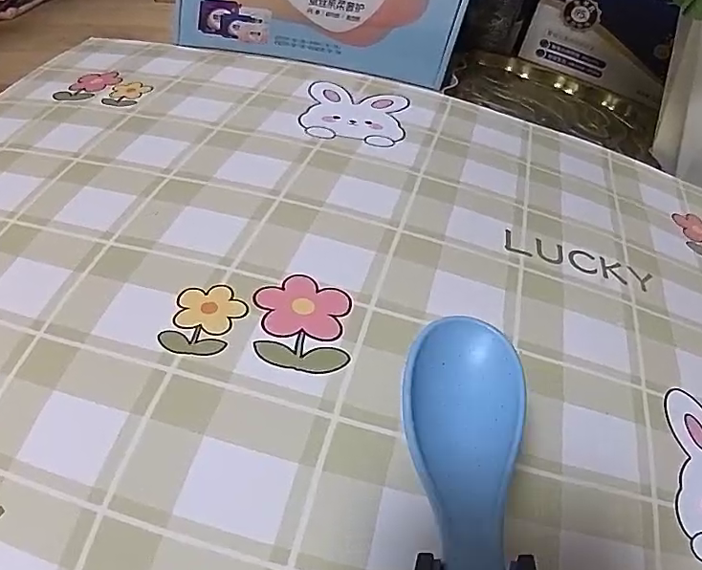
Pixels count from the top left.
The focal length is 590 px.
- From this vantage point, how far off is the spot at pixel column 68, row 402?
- 7.9 inches, roughly.
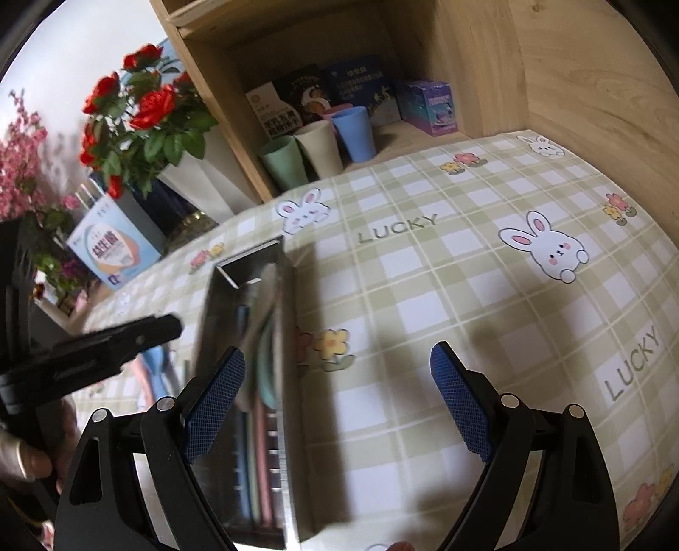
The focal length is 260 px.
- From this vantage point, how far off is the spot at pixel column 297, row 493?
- 4.6 inches, roughly.
